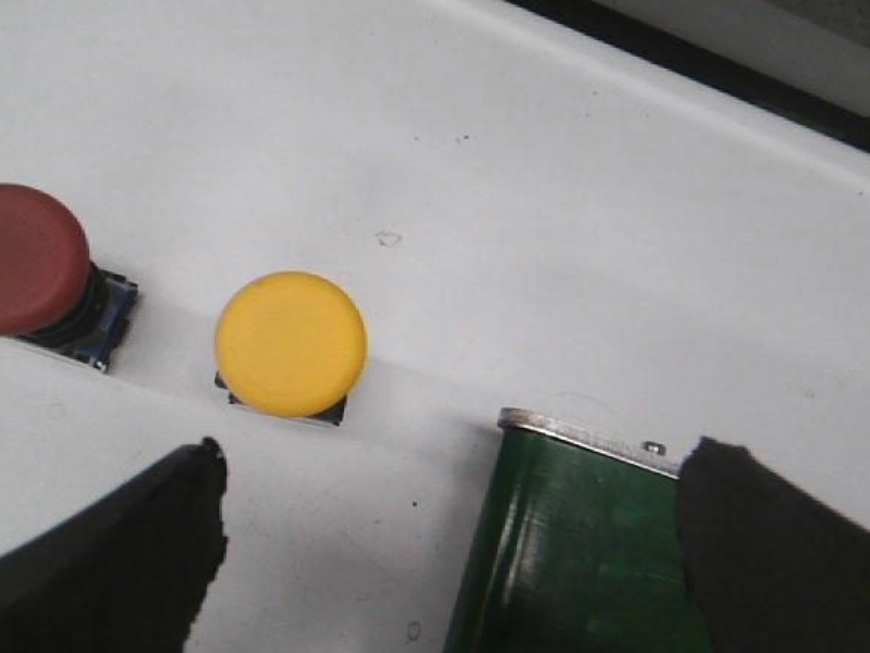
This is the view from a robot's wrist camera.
From the wrist camera view, how far is the red button located at (35, 252) from the fingertips? My estimate: 13.4 cm.
Looking down from my wrist, is the yellow button located at (289, 334) off to my left? yes
From the wrist camera's point of view, how high or low is the yellow button located at (289, 334) relative to the gripper's aim? Jog 0.3 cm up.
Along the approach direction, how far is the yellow button located at (289, 334) past the fingertips? Approx. 8.2 cm.
